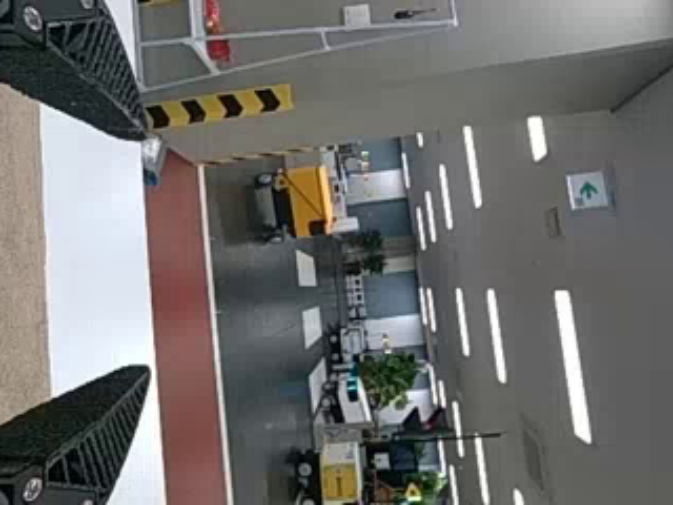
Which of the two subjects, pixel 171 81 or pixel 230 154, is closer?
pixel 171 81

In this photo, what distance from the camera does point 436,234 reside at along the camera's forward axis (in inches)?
365.96

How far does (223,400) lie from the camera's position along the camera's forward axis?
3317 millimetres

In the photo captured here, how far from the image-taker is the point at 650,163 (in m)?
2.550

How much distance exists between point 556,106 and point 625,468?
2540 mm

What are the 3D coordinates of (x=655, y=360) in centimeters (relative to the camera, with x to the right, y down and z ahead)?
(188.9, 64.3, 272.2)

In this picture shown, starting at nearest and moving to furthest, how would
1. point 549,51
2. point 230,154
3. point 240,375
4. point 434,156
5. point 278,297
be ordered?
point 549,51 → point 230,154 → point 240,375 → point 278,297 → point 434,156

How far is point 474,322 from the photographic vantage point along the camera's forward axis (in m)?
7.723

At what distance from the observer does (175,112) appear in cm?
226.9

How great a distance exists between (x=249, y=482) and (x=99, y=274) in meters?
3.616

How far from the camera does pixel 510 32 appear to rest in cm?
211.6

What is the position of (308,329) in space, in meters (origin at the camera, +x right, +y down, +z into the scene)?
(-0.447, 1.192, 7.100)

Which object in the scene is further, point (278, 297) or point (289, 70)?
point (278, 297)

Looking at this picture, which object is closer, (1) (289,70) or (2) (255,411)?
(1) (289,70)

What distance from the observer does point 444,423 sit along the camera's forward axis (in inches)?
252.40

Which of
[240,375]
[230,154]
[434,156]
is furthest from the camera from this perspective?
[434,156]

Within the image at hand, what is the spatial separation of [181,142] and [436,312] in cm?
781.4

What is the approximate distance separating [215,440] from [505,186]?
403.8 cm

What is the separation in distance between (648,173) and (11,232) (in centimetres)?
302.7

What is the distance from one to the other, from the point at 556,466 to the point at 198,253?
13.277ft

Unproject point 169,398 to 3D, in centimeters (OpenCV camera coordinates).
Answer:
(-92.9, 81.1, 250.9)

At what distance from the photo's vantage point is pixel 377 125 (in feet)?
8.780

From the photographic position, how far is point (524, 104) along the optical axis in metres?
2.618
